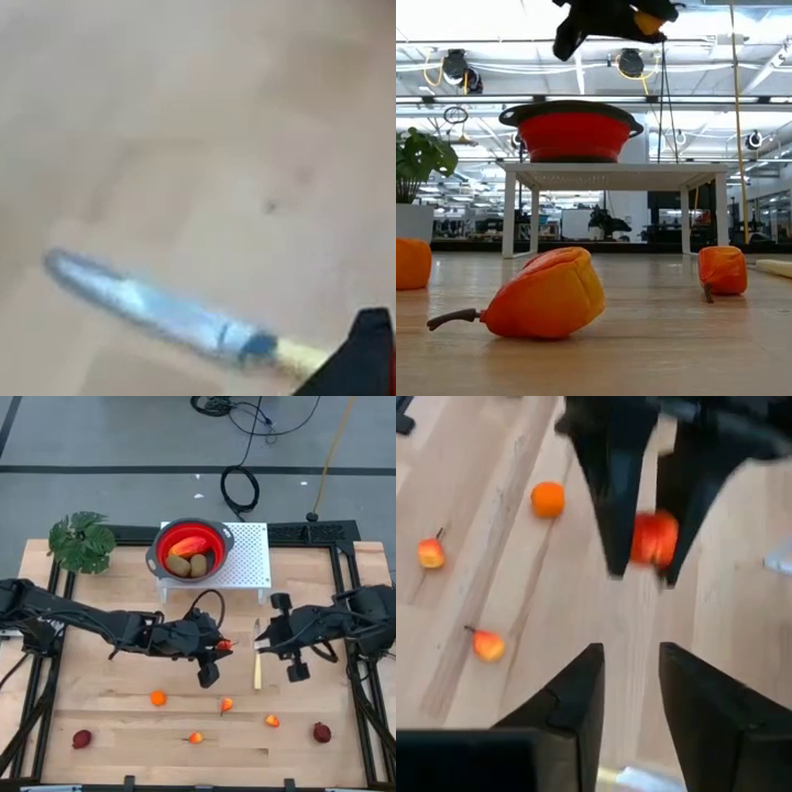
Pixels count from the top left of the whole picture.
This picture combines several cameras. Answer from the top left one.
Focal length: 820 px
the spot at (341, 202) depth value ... 0.389 meters
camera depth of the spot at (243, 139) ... 0.414 meters
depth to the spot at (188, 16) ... 0.469 meters
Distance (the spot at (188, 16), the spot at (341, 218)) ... 0.156 meters
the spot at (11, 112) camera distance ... 0.425 meters
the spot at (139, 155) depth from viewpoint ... 0.408 meters
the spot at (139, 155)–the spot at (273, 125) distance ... 0.067 meters
